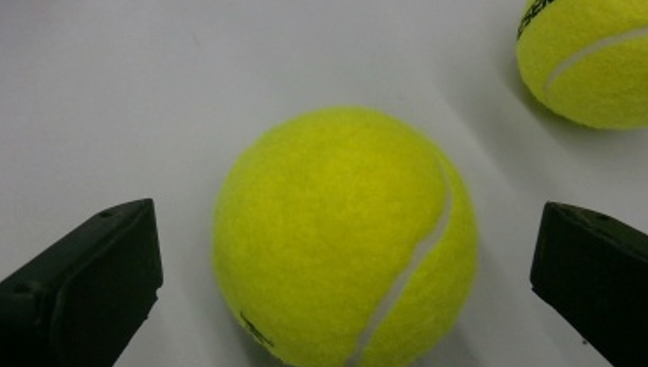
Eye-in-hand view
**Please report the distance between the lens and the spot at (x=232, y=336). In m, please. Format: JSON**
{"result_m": 0.122}

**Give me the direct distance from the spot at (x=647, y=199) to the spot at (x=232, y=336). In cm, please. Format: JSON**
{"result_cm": 15.4}

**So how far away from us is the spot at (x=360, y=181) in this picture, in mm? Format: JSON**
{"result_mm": 72}

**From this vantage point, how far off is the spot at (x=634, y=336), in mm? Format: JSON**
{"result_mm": 68}

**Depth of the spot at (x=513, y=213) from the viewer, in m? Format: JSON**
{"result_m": 0.138}

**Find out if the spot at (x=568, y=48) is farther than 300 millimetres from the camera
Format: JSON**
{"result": false}

